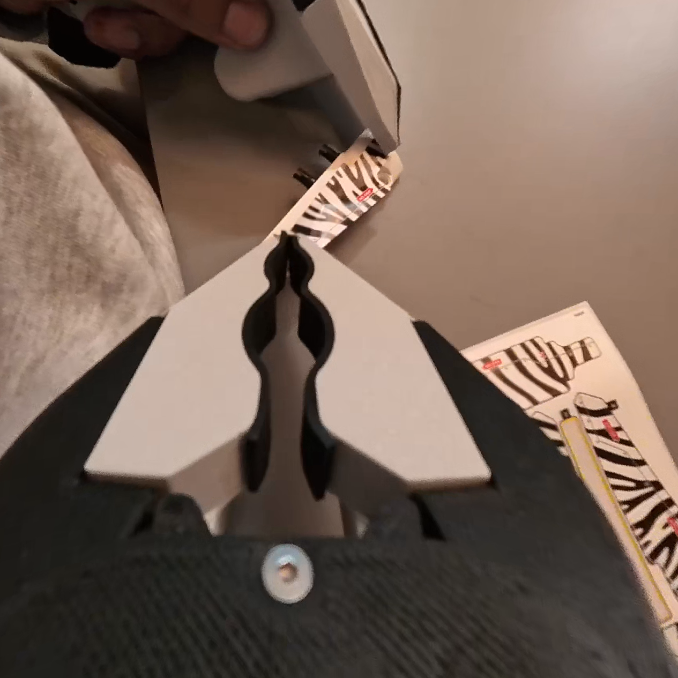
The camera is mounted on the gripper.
pixel x=128, y=280 distance to camera	11.4 centimetres
deeper of pixel x=562, y=56 and pixel x=463, y=444	Pixel x=562, y=56
depth reading for pixel x=291, y=138	18.4 centimetres
Distance (pixel x=97, y=27, pixel x=463, y=444)	18.9 centimetres
pixel x=97, y=27 depth value	14.1 centimetres
real distance pixel x=562, y=56 to pixel x=128, y=280	23.3 centimetres
pixel x=616, y=415 z-depth	19.4 centimetres
